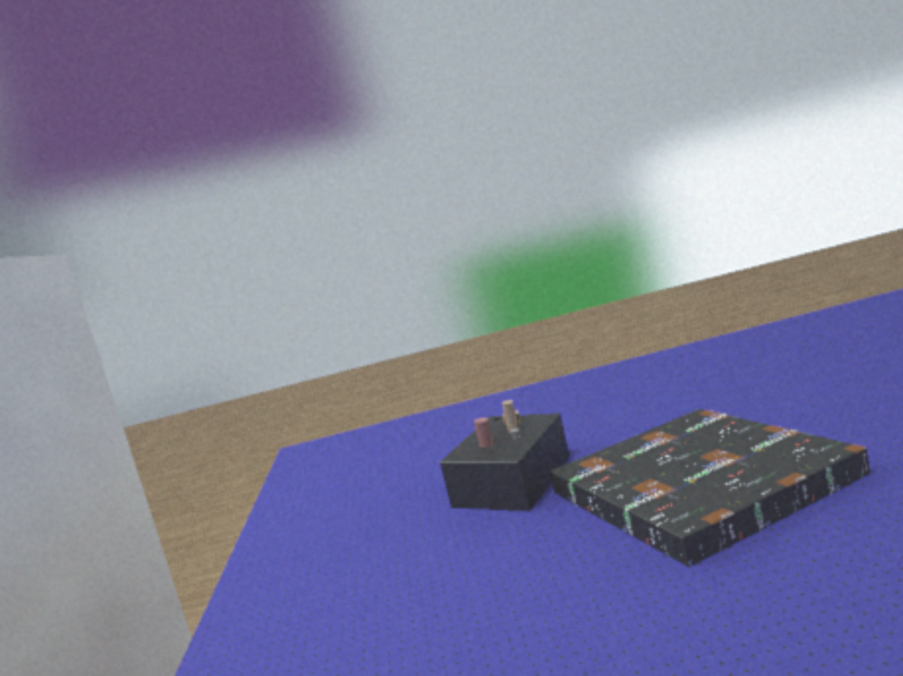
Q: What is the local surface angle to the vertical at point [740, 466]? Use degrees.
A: 90°
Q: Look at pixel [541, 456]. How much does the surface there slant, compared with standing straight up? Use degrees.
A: 1°
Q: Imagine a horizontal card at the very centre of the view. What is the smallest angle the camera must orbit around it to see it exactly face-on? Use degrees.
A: 80°
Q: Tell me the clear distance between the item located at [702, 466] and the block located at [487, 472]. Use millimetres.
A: 11 millimeters
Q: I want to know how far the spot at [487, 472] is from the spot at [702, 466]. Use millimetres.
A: 178 millimeters
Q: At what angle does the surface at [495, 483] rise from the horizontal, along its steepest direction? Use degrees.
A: 90°
